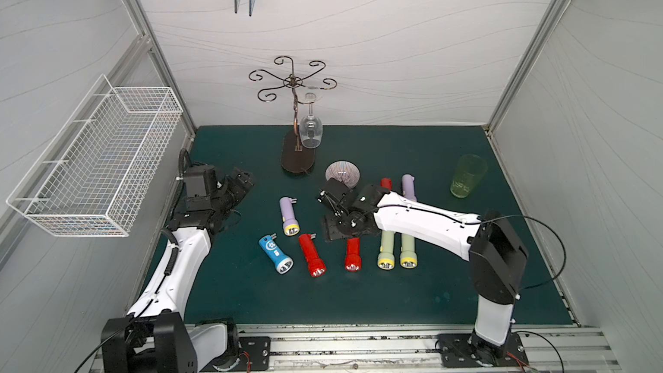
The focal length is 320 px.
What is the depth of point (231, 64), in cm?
104.6
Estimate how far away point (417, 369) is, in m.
0.74
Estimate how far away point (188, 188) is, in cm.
63.5
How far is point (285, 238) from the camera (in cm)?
93.7
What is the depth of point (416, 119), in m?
1.23
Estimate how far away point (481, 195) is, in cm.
104.7
